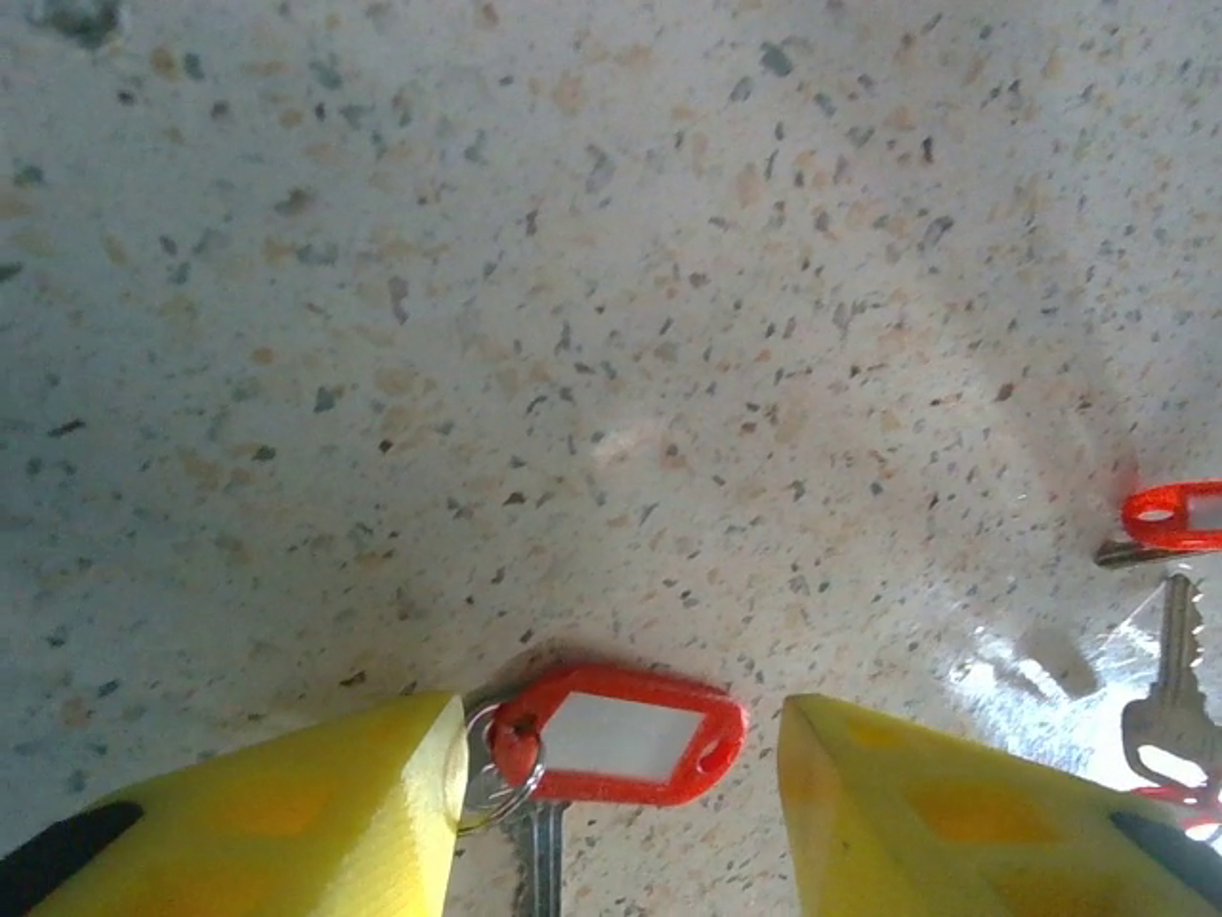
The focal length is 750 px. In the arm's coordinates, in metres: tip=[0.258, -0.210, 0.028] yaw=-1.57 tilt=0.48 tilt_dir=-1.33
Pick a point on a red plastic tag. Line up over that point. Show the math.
Red plastic tag: at (623, 734)
Spot straight below the gripper: (565, 653)
Offset right in the image ≈ 0.009 m
Offset up in the image ≈ -0.018 m
Image right, in the arm's axes = (cos(yaw), sin(yaw)) = (cos(-1.57), sin(-1.57)) = (0.001, -1.000)
Image up, in the arm's axes = (-sin(yaw), cos(yaw)) = (1.000, 0.001)
Move = offset right * image right + offset up * image up = 0.009 * (0.001, -1.000) + (-0.018) * (1.000, 0.001) = (-0.018, -0.009) m
Goal = tip + move = (0.258, -0.210) + (-0.018, -0.009) = (0.240, -0.219) m
Length of the move = sqrt((-0.018)^2 + (-0.009)^2) = 0.02012 m
Lined up before moving (within 0.02 m)? 0.02012 >= 0.02, so no
